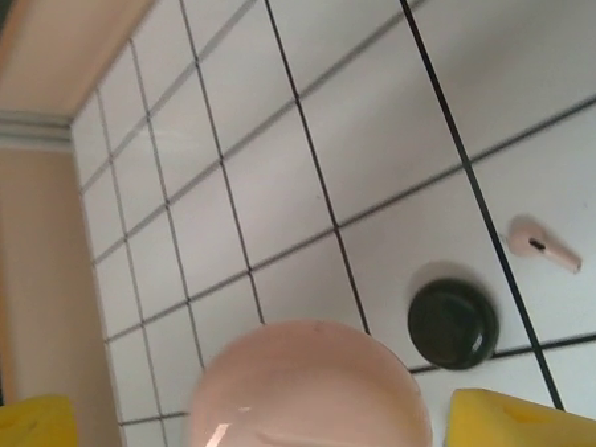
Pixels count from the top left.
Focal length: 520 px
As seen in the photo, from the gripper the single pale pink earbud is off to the right.
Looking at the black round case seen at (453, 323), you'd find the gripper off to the left in this shot.
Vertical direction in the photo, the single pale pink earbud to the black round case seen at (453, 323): down.
